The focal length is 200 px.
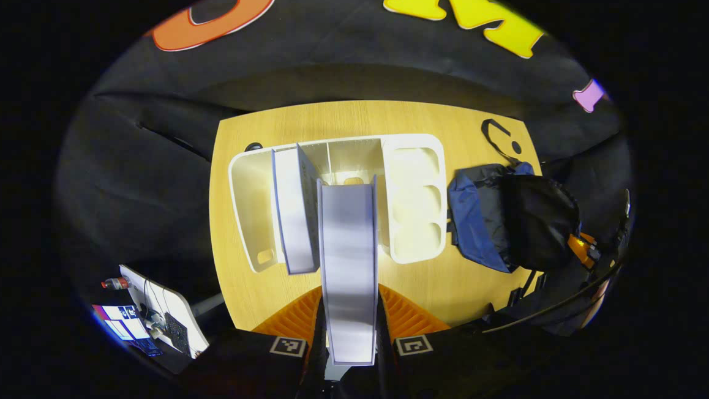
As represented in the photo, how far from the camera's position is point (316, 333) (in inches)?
2.90

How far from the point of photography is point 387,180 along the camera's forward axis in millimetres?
285

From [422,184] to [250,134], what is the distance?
0.461m

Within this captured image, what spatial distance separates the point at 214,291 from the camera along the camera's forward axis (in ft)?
2.794

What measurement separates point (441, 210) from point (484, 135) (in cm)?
42.6

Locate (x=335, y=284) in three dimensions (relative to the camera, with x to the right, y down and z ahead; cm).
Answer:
(-1.2, 6.2, 11.5)

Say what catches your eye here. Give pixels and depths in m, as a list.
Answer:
- book (348, 259): 0.117 m
- bookshelf (416, 198): 0.295 m

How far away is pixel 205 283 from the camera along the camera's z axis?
830 mm

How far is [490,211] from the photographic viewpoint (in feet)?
1.456

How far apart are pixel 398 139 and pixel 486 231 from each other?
387 mm

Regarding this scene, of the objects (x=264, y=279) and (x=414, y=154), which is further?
(x=264, y=279)

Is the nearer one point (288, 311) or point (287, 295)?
point (288, 311)

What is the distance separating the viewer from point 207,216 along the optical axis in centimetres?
80.6

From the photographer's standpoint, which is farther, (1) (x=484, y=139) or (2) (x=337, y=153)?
(1) (x=484, y=139)

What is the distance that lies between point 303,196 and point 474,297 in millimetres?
583

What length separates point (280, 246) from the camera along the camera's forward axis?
0.425 metres

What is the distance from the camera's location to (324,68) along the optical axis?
1.085 ft

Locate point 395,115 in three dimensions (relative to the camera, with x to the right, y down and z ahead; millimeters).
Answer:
(113, -261, 486)
